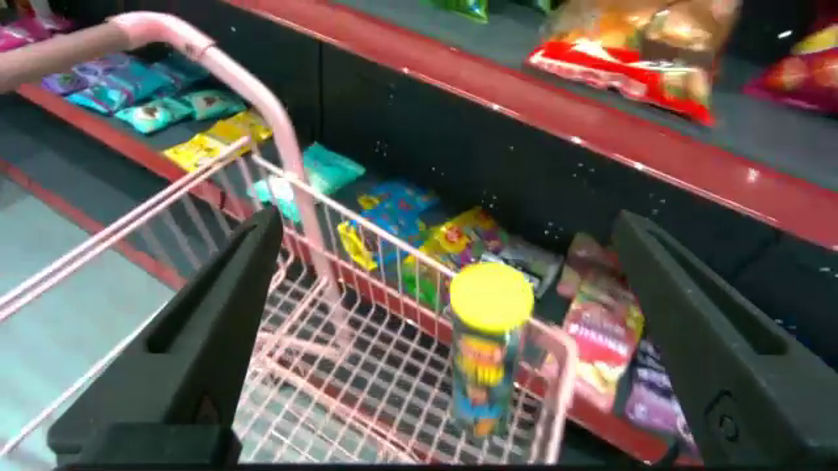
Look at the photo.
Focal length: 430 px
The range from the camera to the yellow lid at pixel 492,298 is 35.5 cm.
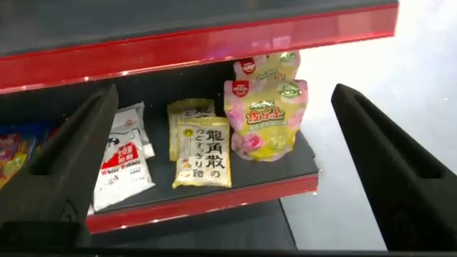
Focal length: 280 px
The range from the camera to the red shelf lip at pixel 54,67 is 31.2 cm.
